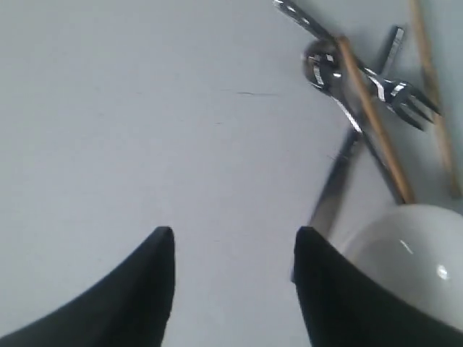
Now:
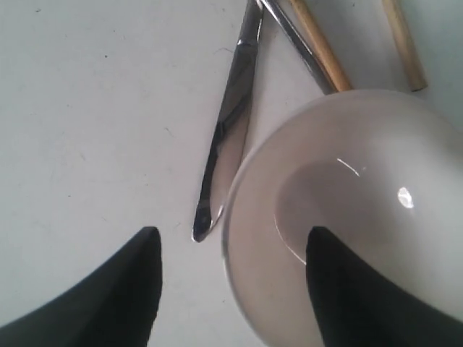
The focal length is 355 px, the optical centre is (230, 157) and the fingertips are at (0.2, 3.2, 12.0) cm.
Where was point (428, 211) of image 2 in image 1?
[459, 285]
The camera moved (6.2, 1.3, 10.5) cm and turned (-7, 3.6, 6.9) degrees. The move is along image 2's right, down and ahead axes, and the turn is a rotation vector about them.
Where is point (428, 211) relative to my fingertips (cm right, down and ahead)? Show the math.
Same point in image 1: (459, 285)
Lens distortion: small
Corrected for the turn = (459, 285) rotated by (7, -3.6, -6.9) degrees = (433, 209)
Disparity in x = 433 - 428 = 5 px, too small to triangulate
Estimated depth ≈ 16.9 cm
Right of the camera = (x - centre x) * depth / focal length = (428 - 230) * 16.9 / 355 = 9.4 cm
Down from the camera = (y - centre y) * depth / focal length = (211 - 157) * 16.9 / 355 = 2.6 cm
Offset = (right, down, depth) - fingertips = (9.4, 2.6, 16.9) - (0.2, 3.2, 12.0) = (9.2, -0.6, 4.9) cm
Would the fingertips close on that exact spot? no
